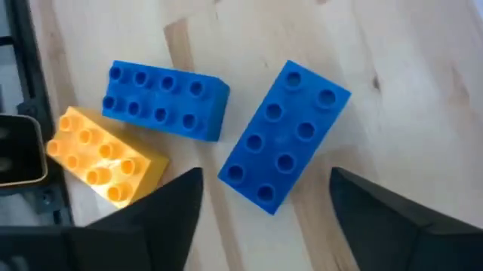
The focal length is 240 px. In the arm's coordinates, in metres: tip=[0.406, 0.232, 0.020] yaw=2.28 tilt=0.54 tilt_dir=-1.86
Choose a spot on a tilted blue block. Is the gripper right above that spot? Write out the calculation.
Tilted blue block: at (285, 135)
Where the gripper would land: (268, 178)
Offset right in the picture ≈ 0.010 m
Offset up in the picture ≈ 0.018 m
Picture right, in the arm's axes = (cos(yaw), sin(yaw)) = (cos(2.28), sin(2.28)) = (-0.651, 0.759)
Picture up, in the arm's axes = (-sin(yaw), cos(yaw)) = (-0.759, -0.651)
Move = offset right · picture right + offset up · picture up = 0.010 · (-0.651, 0.759) + 0.018 · (-0.759, -0.651) = (-0.020, -0.004) m
New position = tip + move = (0.406, 0.232) + (-0.020, -0.004) = (0.386, 0.228) m
Distance to move = √((-0.020)² + (-0.004)²) = 0.02040 m
Lined up (within 0.02 m)? 0.02040 ≥ 0.02, so no
